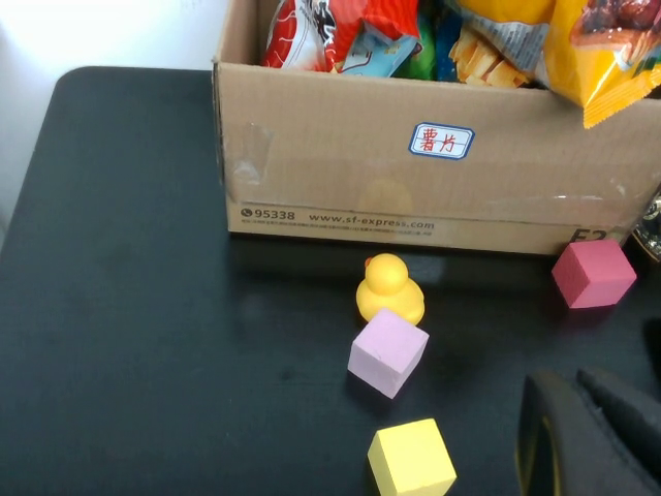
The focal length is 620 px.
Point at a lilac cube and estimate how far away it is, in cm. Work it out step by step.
Position in the image: (388, 352)
Edge pixels: (365, 381), (406, 320)
Span in pixels = √((406 - 365)² + (381 - 320)²) = 73 px
True span ≈ 5.0 cm
Distance from the camera = focal length × true span / span in pixels = 620 × 5.0 / 73 = 42.5 cm
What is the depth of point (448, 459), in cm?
35.4
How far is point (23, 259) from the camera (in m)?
0.468
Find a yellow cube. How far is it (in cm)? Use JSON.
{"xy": [412, 460], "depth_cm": 35.2}
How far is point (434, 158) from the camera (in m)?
0.422
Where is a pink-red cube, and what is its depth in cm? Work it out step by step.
Position in the image: (593, 275)
Edge pixels: (576, 242), (609, 305)
Span in pixels = √((609 - 576)² + (305 - 242)²) = 71 px
True span ≈ 5.6 cm
Distance from the camera = focal length × true span / span in pixels = 620 × 5.6 / 71 = 48.9 cm
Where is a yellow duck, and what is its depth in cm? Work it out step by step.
Position in the image: (390, 289)
Edge pixels: (359, 285), (421, 291)
Span in pixels = √((421 - 359)² + (291 - 285)²) = 62 px
True span ≈ 4.5 cm
Distance from the camera = focal length × true span / span in pixels = 620 × 4.5 / 62 = 45.0 cm
